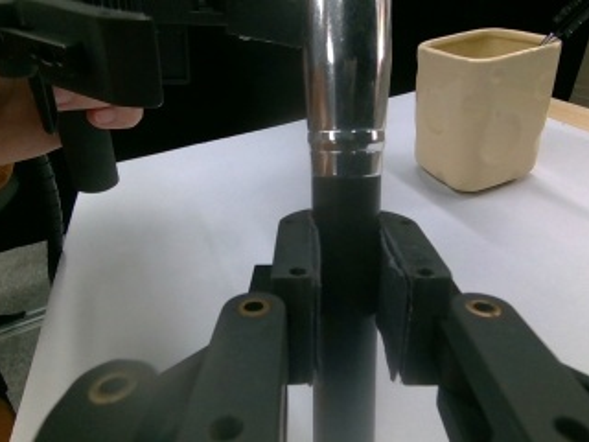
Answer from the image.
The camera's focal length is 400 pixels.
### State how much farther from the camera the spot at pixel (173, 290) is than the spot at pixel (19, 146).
7.9 cm

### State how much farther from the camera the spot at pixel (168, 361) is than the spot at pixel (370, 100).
15.4 cm

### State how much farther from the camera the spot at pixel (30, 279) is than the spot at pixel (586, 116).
95.3 cm

